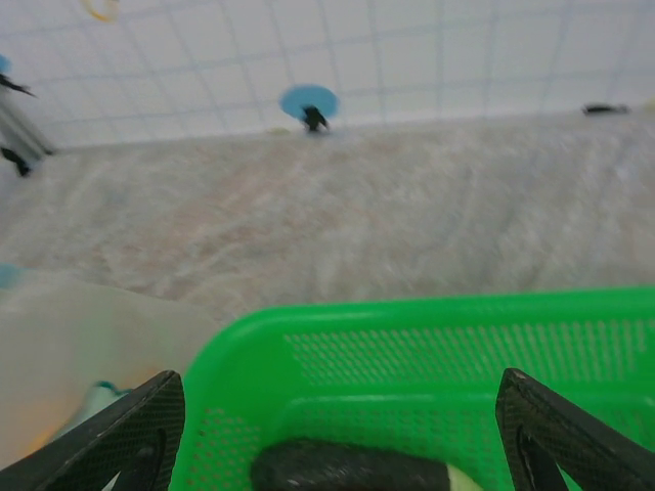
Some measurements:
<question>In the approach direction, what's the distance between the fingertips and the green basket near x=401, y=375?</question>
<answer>169 millimetres.</answer>
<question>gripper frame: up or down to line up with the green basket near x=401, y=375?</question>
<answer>Down.</answer>
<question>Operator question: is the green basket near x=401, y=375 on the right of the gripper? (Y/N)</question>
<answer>Y.</answer>
